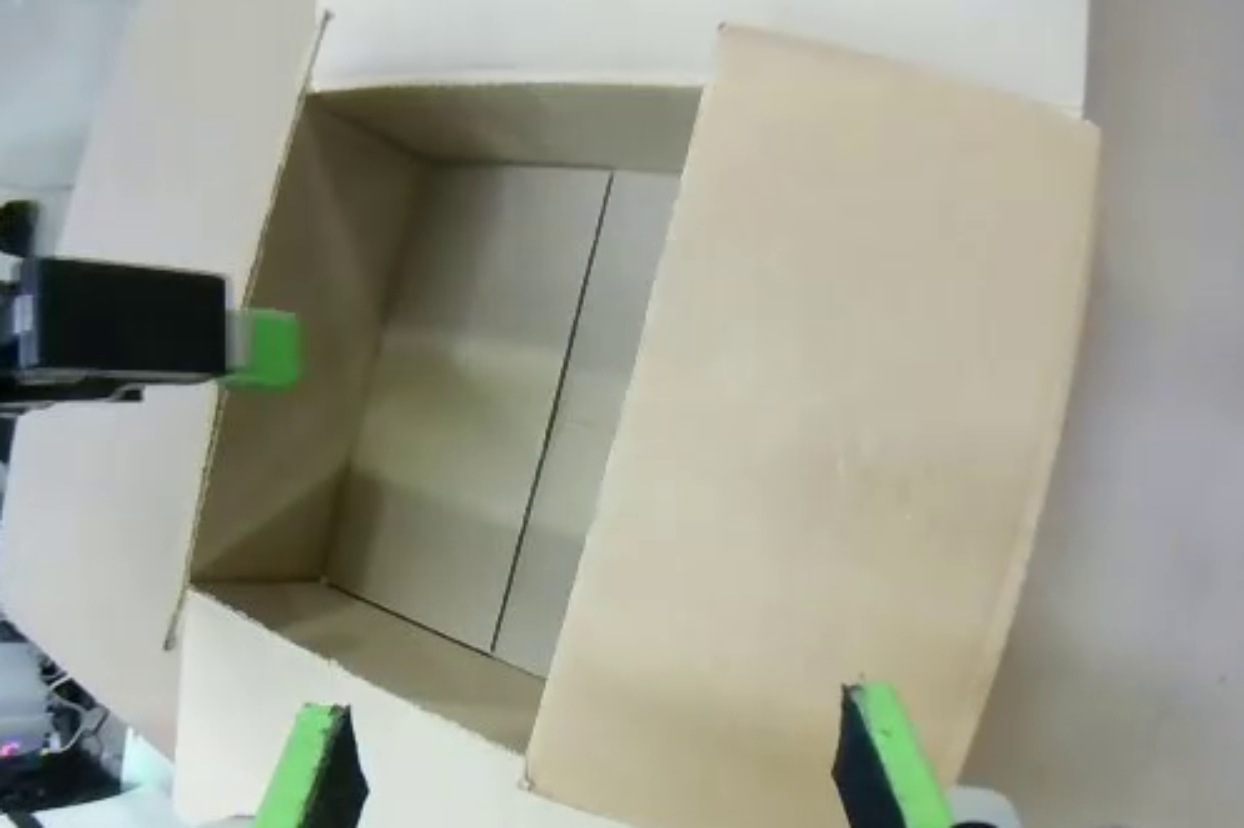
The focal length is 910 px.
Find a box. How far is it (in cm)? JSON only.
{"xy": [724, 479], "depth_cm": 25.1}
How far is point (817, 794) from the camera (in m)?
0.245
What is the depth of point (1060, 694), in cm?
30.9
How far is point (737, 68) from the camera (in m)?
0.247
